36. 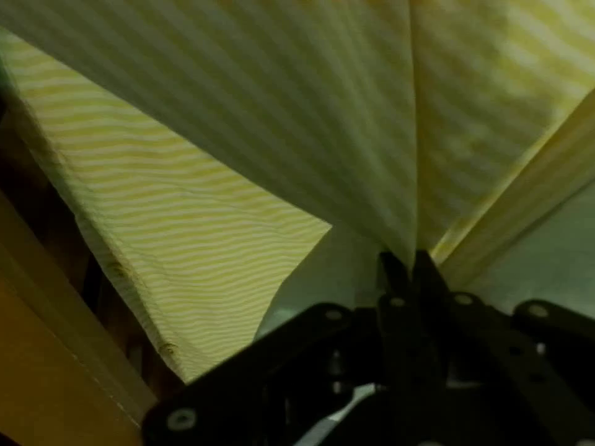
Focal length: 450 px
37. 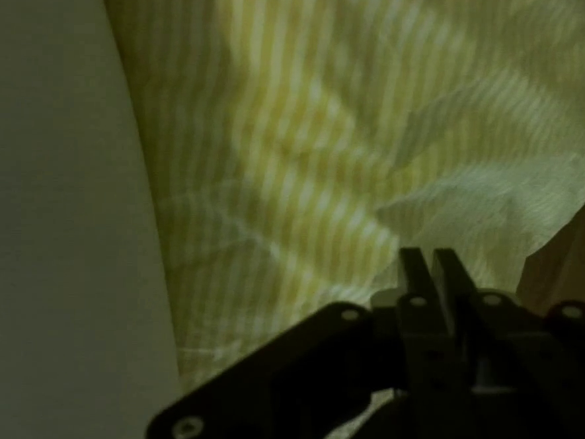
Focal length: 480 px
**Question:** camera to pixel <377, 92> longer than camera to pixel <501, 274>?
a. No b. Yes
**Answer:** a

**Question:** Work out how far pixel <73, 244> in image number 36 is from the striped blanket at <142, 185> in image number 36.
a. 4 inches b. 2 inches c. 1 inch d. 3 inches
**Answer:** d

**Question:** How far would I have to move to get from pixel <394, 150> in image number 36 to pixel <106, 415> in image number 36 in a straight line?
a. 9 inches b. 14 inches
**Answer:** a

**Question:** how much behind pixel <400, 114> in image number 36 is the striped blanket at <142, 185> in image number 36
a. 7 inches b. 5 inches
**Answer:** b

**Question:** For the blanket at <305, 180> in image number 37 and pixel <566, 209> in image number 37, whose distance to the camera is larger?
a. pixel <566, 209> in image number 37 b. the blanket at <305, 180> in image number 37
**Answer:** a

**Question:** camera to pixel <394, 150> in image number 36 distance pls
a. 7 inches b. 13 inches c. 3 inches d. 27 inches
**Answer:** a

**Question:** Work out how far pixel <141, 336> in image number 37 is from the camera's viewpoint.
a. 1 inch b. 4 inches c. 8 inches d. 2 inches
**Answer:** c

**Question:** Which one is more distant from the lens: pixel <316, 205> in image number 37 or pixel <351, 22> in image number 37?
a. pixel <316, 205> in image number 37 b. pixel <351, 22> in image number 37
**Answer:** a

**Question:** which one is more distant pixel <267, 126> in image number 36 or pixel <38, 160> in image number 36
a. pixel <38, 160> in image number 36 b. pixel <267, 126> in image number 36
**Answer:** a

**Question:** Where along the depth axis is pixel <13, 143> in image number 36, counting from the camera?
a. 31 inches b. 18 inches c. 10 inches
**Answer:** c

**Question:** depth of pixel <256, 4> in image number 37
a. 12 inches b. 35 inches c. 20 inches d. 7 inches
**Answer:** d

